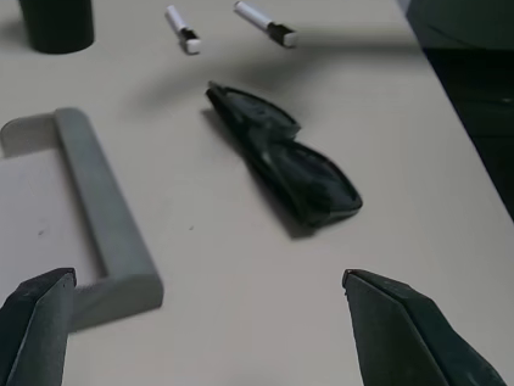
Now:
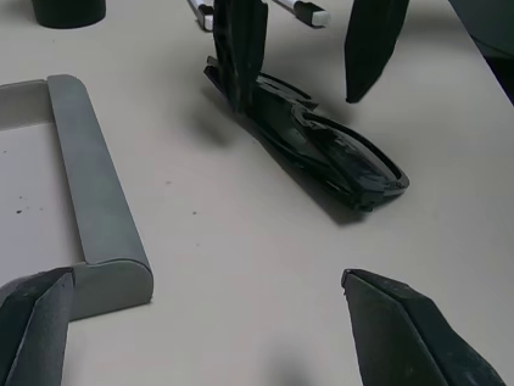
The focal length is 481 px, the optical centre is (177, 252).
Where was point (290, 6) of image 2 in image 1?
[263, 27]
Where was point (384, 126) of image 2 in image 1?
[350, 142]
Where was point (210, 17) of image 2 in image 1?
[192, 41]
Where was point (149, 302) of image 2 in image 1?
[159, 307]
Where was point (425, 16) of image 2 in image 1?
[386, 34]
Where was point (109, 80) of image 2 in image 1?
[105, 106]
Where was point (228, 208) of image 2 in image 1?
[219, 223]
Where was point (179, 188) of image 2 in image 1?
[177, 206]
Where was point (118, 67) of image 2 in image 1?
[112, 92]
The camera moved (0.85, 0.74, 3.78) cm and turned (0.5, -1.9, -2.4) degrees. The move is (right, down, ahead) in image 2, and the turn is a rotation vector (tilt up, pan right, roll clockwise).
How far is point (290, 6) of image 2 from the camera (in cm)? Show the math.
Match in image 1: (263, 27)
Lens distortion: small
Without the rotation = (263, 27) rotated by (-0.5, 1.9, 2.4) degrees = (288, 35)
Disparity in y = 35 − 6 = 29 px
Pixels from centre = 35 − 252 = -217 px
Depth = (focal length × move down − pixels from centre × move ahead) / disparity = (481 × 0.74 − (-217) × 3.78) / 29 = (355.94 − (-820.26)) / 29 = 1176.2 / 29 = 40.6 cm
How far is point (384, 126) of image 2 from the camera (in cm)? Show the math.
Match in image 1: (350, 142)
Lens distortion: small
Without the rotation = (350, 142) rotated by (-0.5, 1.9, 2.4) degrees = (372, 153)
Disparity in y = 153 − 126 = 27 px
Pixels from centre = 153 − 252 = -99 px
Depth = (focal length × move down − pixels from centre × move ahead) / disparity = (481 × 0.74 − (-99) × 3.78) / 27 = (355.94 − (-374.22)) / 27 = 730.16 / 27 = 27.0 cm
